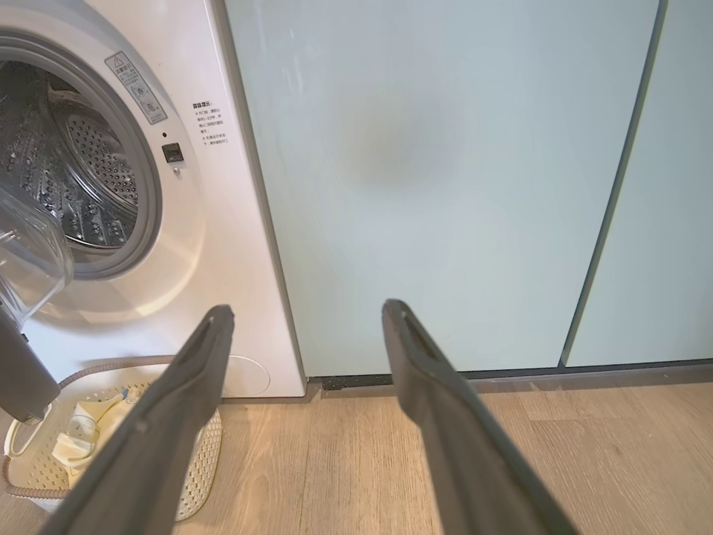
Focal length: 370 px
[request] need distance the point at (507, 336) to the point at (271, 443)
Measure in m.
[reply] 0.413 m.
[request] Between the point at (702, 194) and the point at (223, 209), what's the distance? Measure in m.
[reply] 0.557 m.
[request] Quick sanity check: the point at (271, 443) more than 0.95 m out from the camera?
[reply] No.
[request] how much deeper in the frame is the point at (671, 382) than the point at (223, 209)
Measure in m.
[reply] 0.230 m.
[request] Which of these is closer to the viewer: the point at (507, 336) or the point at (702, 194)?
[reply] The point at (702, 194).
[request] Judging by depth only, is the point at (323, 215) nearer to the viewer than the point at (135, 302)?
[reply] Yes.
